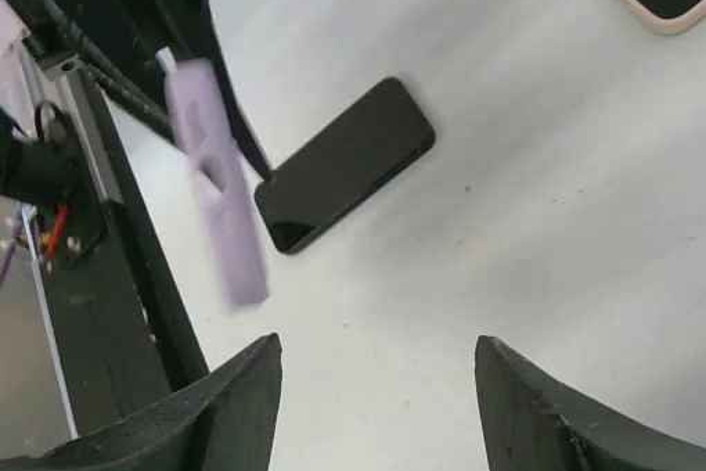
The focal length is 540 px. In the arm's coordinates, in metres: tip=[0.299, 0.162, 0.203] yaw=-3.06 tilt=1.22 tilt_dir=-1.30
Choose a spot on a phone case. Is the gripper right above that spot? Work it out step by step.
Phone case: at (661, 25)
Where the gripper would land: (533, 396)
Offset right in the picture ~ 0.094 m
Offset up in the picture ~ 0.203 m
Picture right, in the arm's axes = (cos(yaw), sin(yaw)) = (cos(-3.06), sin(-3.06)) = (-0.997, -0.082)
Picture up, in the arm's axes = (-sin(yaw), cos(yaw)) = (0.082, -0.997)
Move = offset right * picture right + offset up * picture up = 0.094 * (-0.997, -0.082) + 0.203 * (0.082, -0.997) = (-0.077, -0.210) m
Target = tip + move = (0.299, 0.162) + (-0.077, -0.210) = (0.222, -0.048) m
Length of the move = sqrt((-0.077)**2 + (-0.210)**2) = 0.224 m
Lined up (within 0.02 m)? 0.224 >= 0.02, so no
